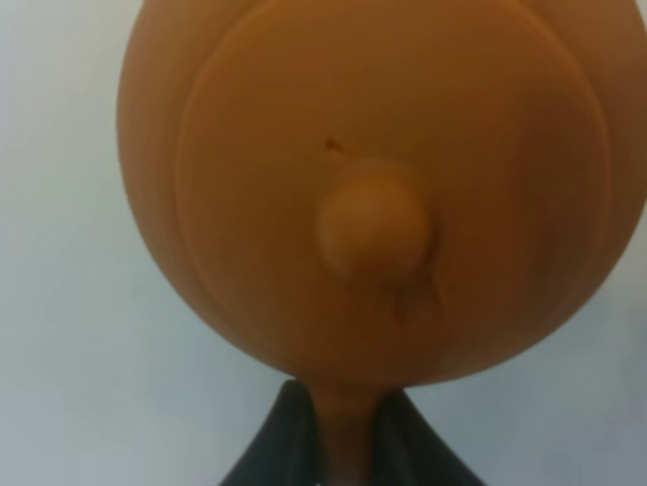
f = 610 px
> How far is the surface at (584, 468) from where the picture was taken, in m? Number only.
0.190
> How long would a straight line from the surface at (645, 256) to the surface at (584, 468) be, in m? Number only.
0.069
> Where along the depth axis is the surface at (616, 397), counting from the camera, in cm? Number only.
18.0
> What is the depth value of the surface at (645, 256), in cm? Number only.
16.9
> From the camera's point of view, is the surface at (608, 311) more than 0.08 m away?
Yep.
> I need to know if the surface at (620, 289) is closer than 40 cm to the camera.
Yep.
